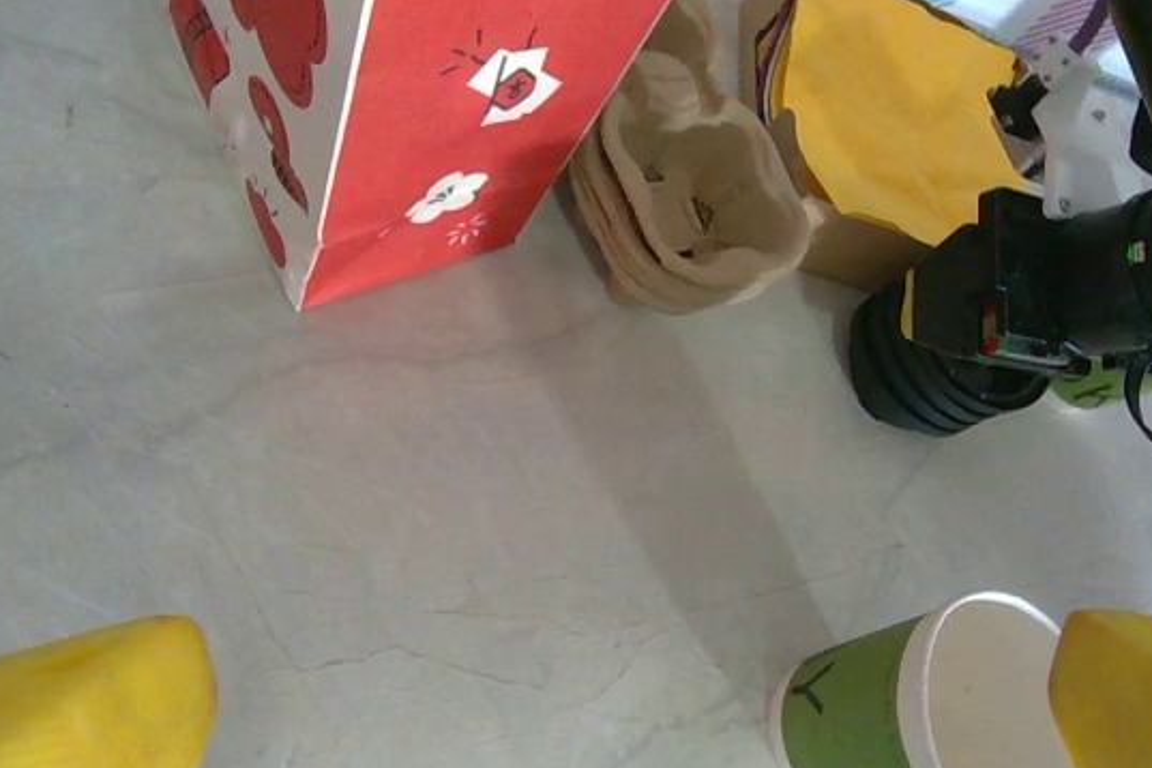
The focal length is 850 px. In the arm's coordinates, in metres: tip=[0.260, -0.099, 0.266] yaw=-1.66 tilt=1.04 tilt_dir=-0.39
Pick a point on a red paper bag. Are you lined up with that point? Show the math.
Red paper bag: pixel (408, 7)
Going straight down, the gripper lands at: (300, 766)
Error right in the picture ≈ -0.027 m, after correcting for the viewing angle (in raw pixels, the point is right of the landing spot)
Error up in the picture ≈ 0.171 m
Picture right, in the arm's axes = (cos(yaw), sin(yaw)) = (cos(-1.66), sin(-1.66)) = (-0.089, -0.996)
Picture up, in the arm's axes = (-sin(yaw), cos(yaw)) = (0.996, -0.089)
Move = error right × picture right + error up × picture up = -0.027 × (-0.089, -0.996) + 0.171 × (0.996, -0.089) = (0.173, 0.012) m
Target = tip + move = (0.260, -0.099) + (0.173, 0.012) = (0.433, -0.087) m
Distance to move = √(0.173² + 0.012²) = 0.173 m
Lined up (within 0.02 m)? 0.173 ≥ 0.02, so no
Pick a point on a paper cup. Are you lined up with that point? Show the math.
Paper cup: pixel (914, 726)
Going straight down, the gripper lands at: (300, 766)
Error right in the picture ≈ 0.177 m
Error up in the picture ≈ 0.011 m
Picture right, in the arm's axes = (cos(yaw), sin(yaw)) = (cos(-1.66), sin(-1.66)) = (-0.089, -0.996)
Picture up, in the arm's axes = (-sin(yaw), cos(yaw)) = (0.996, -0.089)
Move = error right × picture right + error up × picture up = 0.177 × (-0.089, -0.996) + 0.011 × (0.996, -0.089) = (-0.005, -0.177) m
Target = tip + move = (0.260, -0.099) + (-0.005, -0.177) = (0.255, -0.276) m
Distance to move = √((-0.005)² + (-0.177)²) = 0.177 m
Lined up (within 0.02 m)? 0.177 ≥ 0.02, so no
